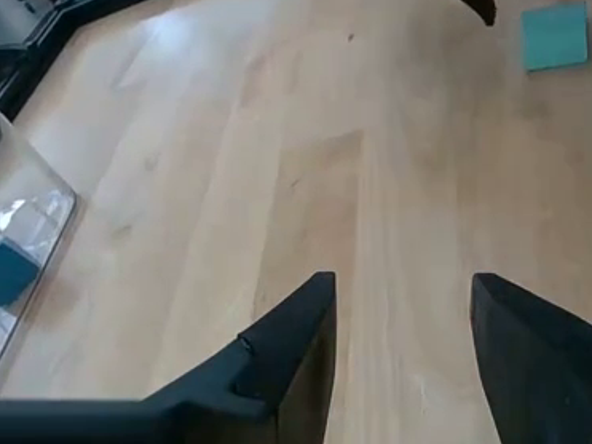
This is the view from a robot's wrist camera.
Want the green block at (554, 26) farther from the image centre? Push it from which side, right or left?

left

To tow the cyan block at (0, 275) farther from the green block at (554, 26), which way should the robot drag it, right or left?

left

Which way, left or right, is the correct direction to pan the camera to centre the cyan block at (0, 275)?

left

